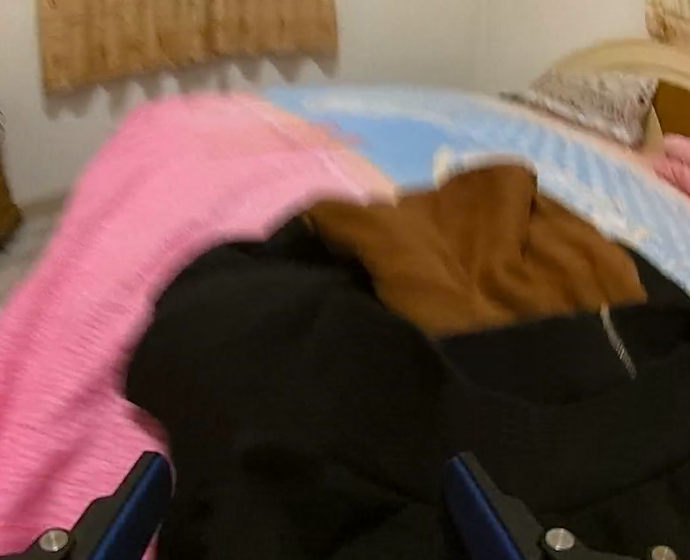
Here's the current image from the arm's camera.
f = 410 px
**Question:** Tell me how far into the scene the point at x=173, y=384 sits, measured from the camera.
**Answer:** About 0.16m

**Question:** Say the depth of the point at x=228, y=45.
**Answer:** About 1.61m

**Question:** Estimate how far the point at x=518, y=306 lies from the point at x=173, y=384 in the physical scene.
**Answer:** About 0.20m

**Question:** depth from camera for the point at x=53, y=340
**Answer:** About 0.21m

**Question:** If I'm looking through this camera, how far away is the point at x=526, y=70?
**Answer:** About 1.76m

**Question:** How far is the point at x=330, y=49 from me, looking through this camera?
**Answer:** About 1.80m

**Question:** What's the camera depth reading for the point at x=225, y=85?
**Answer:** About 1.76m

